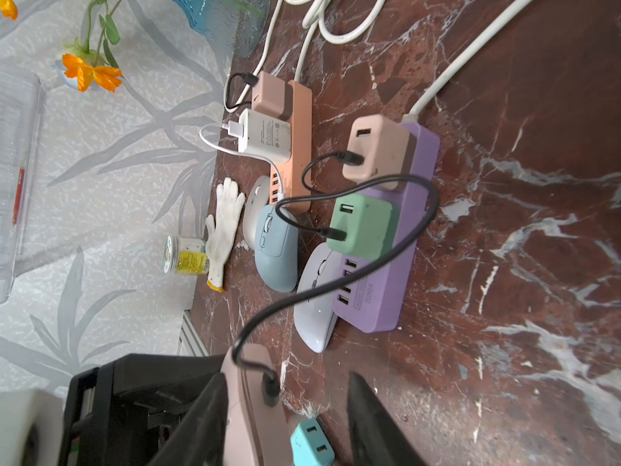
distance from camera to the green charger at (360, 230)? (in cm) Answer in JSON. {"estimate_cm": 17.6}
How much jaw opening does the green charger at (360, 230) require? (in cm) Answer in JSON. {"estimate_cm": 5.0}
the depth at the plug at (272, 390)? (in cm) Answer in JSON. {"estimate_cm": 11.4}
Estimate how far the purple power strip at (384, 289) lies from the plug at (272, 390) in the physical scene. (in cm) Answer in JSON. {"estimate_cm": 12.5}
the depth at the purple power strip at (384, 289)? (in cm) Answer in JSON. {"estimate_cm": 20.4}
